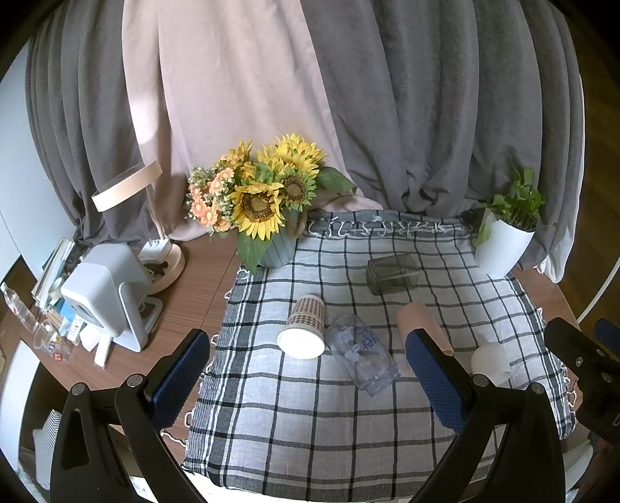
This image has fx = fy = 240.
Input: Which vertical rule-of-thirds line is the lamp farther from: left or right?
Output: right
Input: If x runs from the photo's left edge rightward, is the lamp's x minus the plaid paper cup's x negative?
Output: yes
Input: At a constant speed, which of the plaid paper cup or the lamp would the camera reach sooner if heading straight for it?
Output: the plaid paper cup
